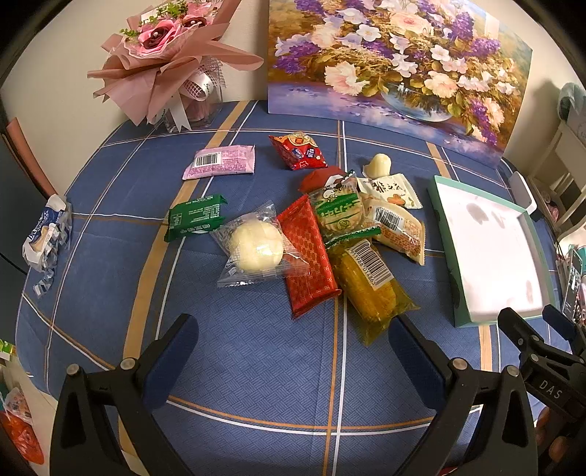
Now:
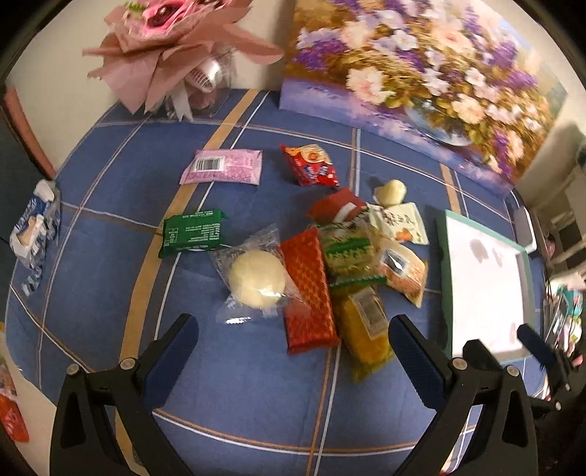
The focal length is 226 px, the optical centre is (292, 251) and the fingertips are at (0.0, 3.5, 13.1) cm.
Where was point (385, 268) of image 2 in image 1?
[379, 225]
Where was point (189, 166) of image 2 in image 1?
[190, 165]
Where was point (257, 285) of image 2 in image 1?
[254, 247]
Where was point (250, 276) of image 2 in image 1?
[248, 240]
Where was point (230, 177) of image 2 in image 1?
[227, 168]
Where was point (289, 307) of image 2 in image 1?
[288, 268]
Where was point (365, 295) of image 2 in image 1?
[362, 246]
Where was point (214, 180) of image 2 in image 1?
[213, 174]
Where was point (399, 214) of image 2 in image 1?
[389, 183]
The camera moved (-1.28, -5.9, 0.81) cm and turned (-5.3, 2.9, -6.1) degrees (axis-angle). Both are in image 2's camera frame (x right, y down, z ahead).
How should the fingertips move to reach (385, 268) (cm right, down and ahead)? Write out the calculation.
Same point in image 1: (379, 225)
Lens distortion: small
Corrected for the turn = (379, 225) rotated by (5.3, -2.9, 6.1) degrees = (371, 213)
Shift in y = 213 − 268 = -55 px
Pixels from centre = 213 − 251 = -38 px
Depth = (focal length × move down − pixels from centre × move ahead) / shift = (226 × (-5.9) − (-38) × 0.81) / (-55) = (-1333.4 − (-30.78)) / (-55) = -1302.62 / (-55) = 23.7 cm
Right of the camera ≈ 10.4 cm
Down from the camera ≈ 1.9 cm
Offset = (right, down, depth) − fingertips = (10.4, 1.9, 23.7) − (0.0, 3.5, 13.1) = (10.4, -1.6, 10.6) cm
Between the fingers? no
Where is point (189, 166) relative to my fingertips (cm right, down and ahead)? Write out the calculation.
Same point in image 1: (190, 165)
Lens distortion: too large to triangulate
Depth ≈ 27.4 cm
Right of the camera ≈ -14.3 cm
Down from the camera ≈ -11.7 cm
Offset = (right, down, depth) − fingertips = (-14.3, -11.7, 27.4) − (0.0, 3.5, 13.1) = (-14.3, -15.2, 14.3) cm
Between the fingers? no
